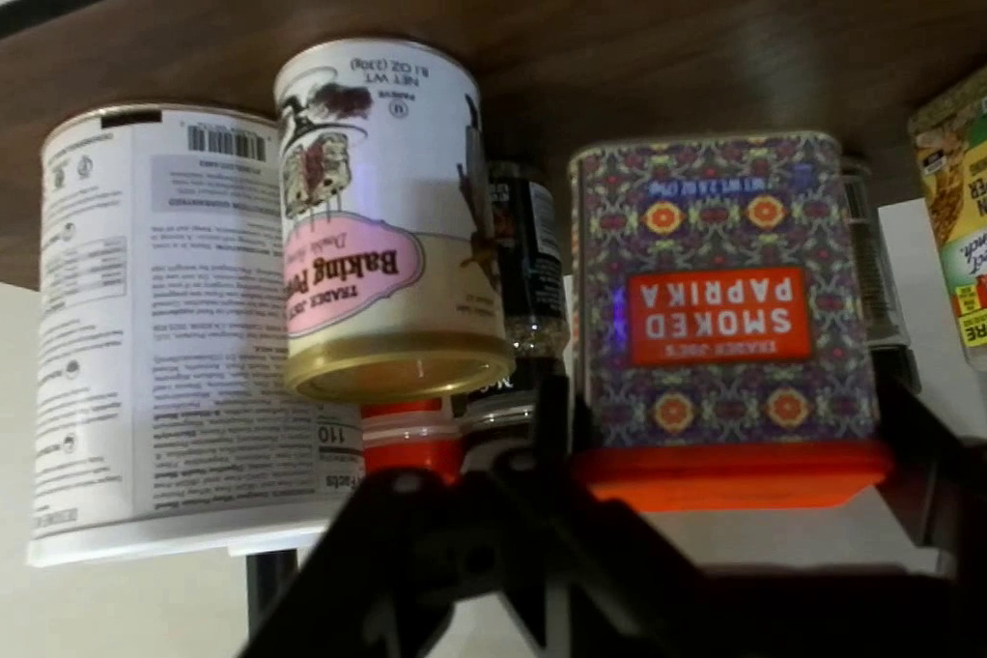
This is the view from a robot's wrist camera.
Q1. If you stood in front of the camera looking at it, would the barcoded jar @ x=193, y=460 be on your right?
A1. yes

Q2. A hand reaching in from which edge of the photo is more likely to knock the barcoded jar, right or left?
A2. left

